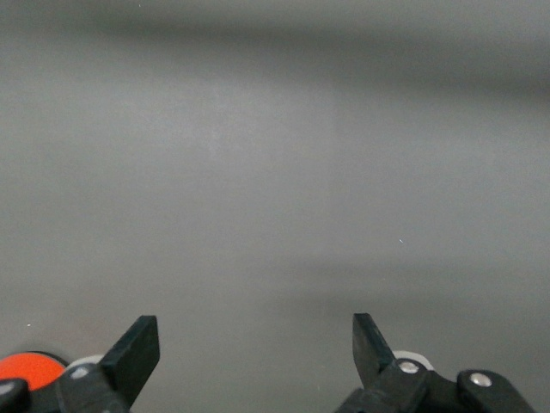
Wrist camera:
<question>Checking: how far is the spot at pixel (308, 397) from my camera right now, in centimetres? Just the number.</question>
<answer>64.7</answer>
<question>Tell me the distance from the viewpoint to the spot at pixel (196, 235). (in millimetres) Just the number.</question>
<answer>617</answer>
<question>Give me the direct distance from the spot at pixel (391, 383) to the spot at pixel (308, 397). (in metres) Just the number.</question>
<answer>0.632</answer>
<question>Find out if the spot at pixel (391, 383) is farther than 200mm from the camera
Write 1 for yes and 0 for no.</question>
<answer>0</answer>
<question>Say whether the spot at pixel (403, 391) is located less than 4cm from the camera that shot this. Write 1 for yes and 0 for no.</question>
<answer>0</answer>
